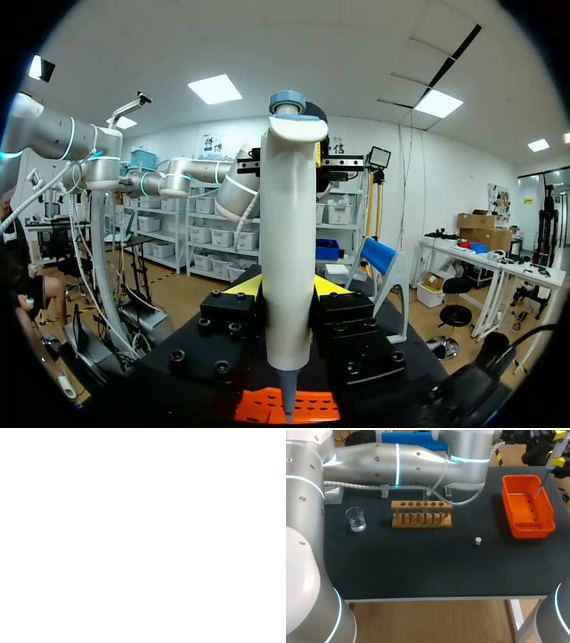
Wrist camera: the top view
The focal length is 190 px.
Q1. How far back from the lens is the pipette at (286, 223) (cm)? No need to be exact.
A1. approximately 9cm

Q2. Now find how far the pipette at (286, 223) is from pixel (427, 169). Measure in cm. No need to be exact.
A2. approximately 343cm

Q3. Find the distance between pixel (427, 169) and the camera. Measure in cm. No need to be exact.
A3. approximately 249cm

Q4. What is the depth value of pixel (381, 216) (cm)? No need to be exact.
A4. approximately 247cm

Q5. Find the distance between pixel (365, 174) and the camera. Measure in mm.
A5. approximately 2130mm

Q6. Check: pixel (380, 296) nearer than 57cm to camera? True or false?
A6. true

